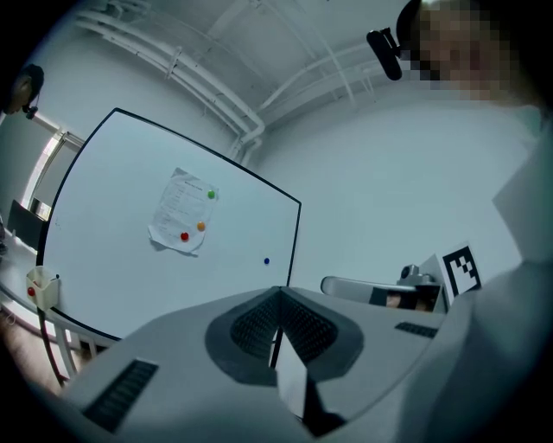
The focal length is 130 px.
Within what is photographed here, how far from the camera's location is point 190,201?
0.46 metres

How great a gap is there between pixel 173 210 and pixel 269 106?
2.10 metres

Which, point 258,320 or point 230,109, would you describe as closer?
point 258,320

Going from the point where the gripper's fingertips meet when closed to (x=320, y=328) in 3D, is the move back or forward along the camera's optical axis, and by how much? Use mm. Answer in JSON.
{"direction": "back", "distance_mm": 51}

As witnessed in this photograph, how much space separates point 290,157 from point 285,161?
0.271 feet

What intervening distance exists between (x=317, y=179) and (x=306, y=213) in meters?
0.34

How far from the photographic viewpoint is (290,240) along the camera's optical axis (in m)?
0.77

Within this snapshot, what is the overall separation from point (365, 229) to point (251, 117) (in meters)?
1.71

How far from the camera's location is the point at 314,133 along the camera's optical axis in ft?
4.51

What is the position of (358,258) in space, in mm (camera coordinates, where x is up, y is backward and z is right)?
(-222, -706, 493)

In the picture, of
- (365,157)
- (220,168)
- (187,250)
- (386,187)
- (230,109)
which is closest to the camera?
(187,250)

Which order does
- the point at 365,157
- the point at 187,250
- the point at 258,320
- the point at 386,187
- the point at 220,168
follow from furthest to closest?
the point at 365,157 → the point at 386,187 → the point at 220,168 → the point at 187,250 → the point at 258,320

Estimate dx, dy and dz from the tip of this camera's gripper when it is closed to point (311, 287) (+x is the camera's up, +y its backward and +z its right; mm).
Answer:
(-395, -707, 225)

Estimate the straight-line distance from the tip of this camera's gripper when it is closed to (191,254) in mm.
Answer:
475

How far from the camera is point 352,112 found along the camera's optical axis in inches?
43.92

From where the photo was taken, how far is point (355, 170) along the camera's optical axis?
0.91 metres

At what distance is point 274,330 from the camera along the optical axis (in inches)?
3.67

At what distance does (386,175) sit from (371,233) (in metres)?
0.45

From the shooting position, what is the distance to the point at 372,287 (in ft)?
0.34

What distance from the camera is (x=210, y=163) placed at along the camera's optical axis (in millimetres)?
529

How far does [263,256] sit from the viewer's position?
25.06 inches

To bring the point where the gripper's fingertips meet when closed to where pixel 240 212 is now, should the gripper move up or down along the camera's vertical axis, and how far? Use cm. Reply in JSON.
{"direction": "up", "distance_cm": 9.8}

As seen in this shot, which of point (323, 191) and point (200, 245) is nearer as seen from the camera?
point (200, 245)

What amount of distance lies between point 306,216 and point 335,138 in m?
0.92

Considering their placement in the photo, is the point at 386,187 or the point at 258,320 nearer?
the point at 258,320

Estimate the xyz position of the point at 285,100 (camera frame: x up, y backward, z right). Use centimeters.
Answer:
(173.5, -146.6, 11.9)

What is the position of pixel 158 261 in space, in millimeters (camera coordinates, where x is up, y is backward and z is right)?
(-142, -357, -421)
